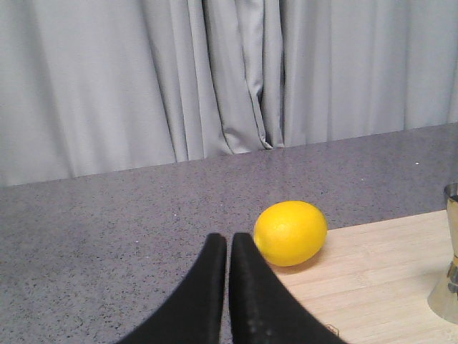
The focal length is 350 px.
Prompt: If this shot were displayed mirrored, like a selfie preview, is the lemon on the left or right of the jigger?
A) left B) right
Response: B)

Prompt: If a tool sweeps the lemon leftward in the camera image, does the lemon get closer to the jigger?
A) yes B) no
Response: B)

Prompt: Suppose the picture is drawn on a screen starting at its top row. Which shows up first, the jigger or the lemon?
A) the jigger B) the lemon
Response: B)

